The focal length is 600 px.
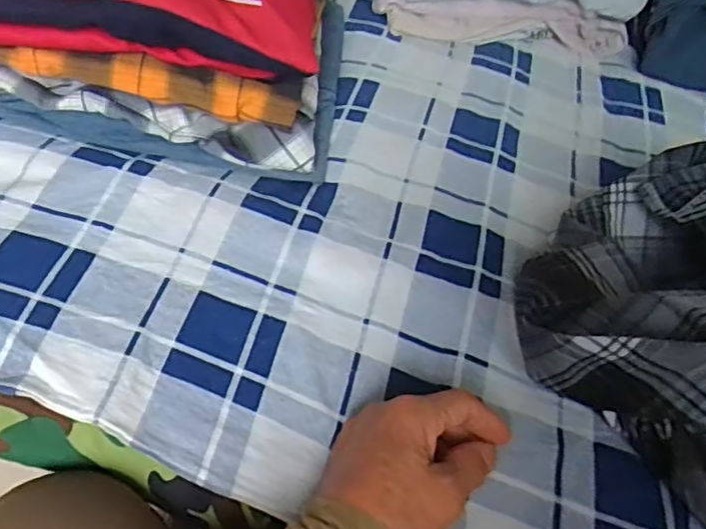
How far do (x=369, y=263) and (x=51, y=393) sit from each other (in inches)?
9.46

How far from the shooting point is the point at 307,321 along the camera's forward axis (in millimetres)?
438

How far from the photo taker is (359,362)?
16.99 inches

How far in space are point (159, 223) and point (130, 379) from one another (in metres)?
0.132

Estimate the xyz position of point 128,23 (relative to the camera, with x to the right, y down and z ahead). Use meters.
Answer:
(-0.170, -0.182, 0.434)

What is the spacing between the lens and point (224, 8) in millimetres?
452

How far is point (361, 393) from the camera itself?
0.422 metres

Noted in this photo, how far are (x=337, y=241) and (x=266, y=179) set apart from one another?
9.1 cm

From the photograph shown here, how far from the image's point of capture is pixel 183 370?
391 millimetres

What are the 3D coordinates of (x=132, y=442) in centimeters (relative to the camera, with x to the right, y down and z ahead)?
(-13.2, 10.6, 35.3)

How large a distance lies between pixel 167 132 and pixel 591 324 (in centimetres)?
34.7

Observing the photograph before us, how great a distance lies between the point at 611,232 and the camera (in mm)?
517

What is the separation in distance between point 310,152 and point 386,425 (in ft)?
0.792

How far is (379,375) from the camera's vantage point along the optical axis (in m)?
0.431

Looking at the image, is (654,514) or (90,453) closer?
(90,453)

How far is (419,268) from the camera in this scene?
48.2 centimetres

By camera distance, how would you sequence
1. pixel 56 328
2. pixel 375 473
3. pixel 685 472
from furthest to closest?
pixel 685 472, pixel 56 328, pixel 375 473

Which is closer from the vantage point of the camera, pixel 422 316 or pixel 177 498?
pixel 177 498

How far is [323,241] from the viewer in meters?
0.470

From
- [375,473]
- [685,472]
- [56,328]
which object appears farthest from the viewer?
[685,472]

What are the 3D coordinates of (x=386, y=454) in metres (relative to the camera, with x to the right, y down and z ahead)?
(0.017, 0.103, 0.338)

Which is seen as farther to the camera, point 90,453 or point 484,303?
point 484,303

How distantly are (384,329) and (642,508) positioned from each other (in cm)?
19.9
